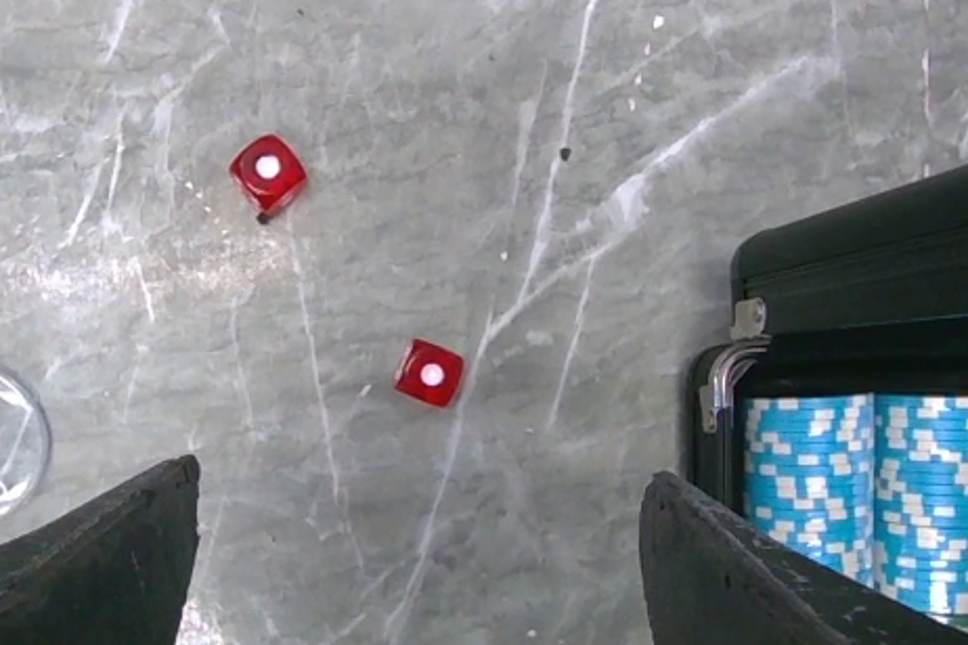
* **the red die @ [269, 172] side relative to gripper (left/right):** left
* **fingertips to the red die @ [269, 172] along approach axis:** 134 millimeters
